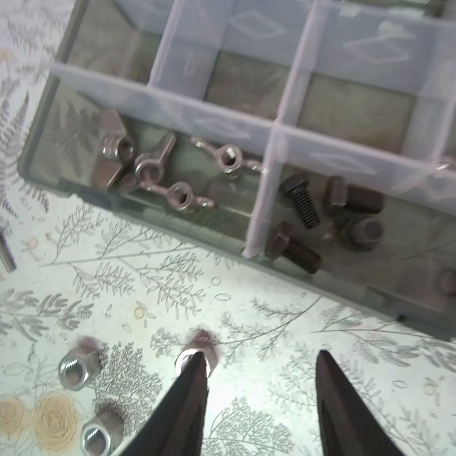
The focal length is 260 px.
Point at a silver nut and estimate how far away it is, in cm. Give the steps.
Location: (78, 370)
Edges: (66, 354), (92, 380)
Apparent span = sqrt((92 - 66)^2 + (380 - 354)^2) = 37 px
True span: about 2.5 cm
Depth = focal length * true span / apparent span = 260 * 2.5 / 37 = 17.6 cm
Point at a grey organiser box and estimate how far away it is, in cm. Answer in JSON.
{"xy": [374, 90], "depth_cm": 17.6}
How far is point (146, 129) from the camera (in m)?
0.204
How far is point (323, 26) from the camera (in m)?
0.138
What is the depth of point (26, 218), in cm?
21.4
